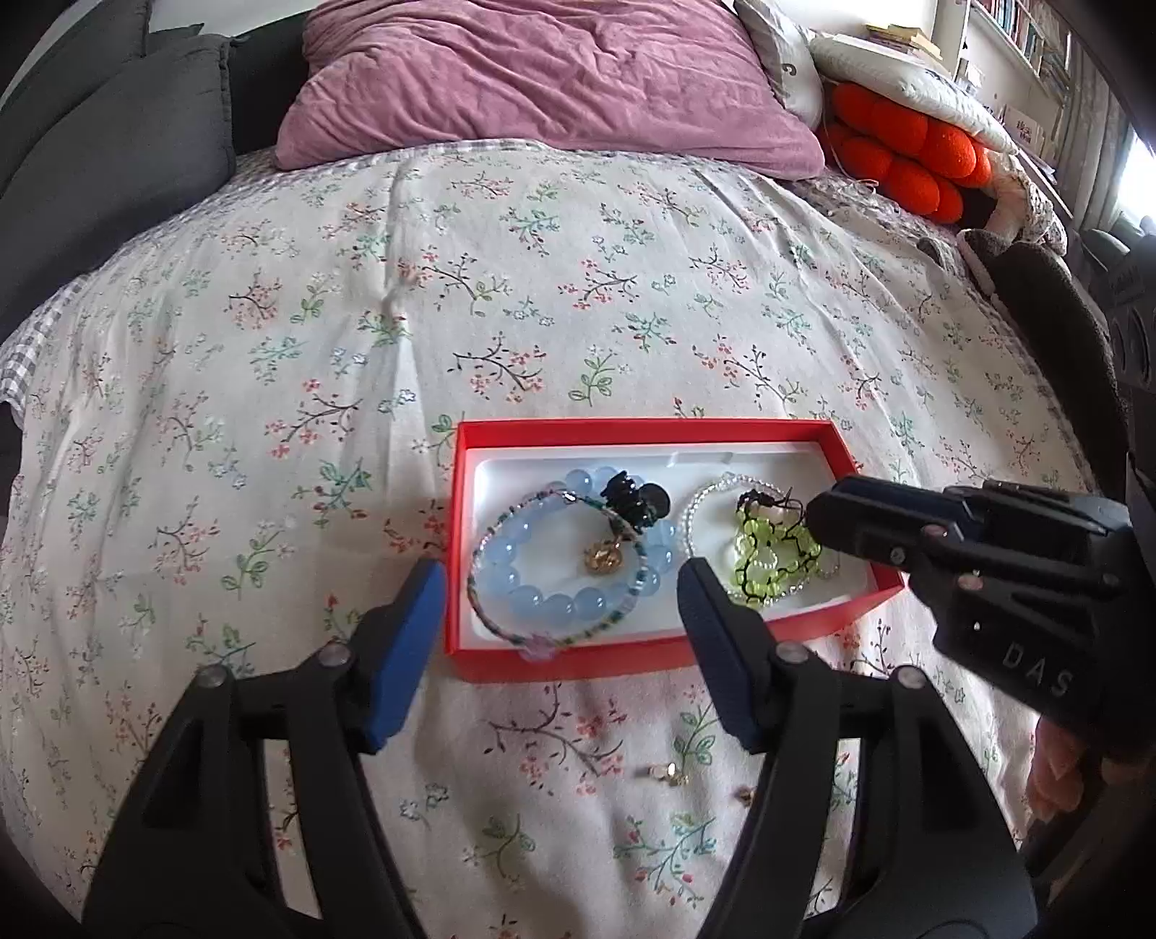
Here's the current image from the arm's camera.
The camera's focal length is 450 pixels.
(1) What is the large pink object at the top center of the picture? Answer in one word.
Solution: Pillow
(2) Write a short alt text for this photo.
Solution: A gripper reaches toward a red box of beaded jewelry on a floral bedspread.
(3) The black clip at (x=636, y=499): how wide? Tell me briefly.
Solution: Around 2.5 cm, I'd say.
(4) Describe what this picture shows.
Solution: Black grippers with blue pads are held over a bed with a floral cover, where an open red box holds beaded bracelets and other small accessories.
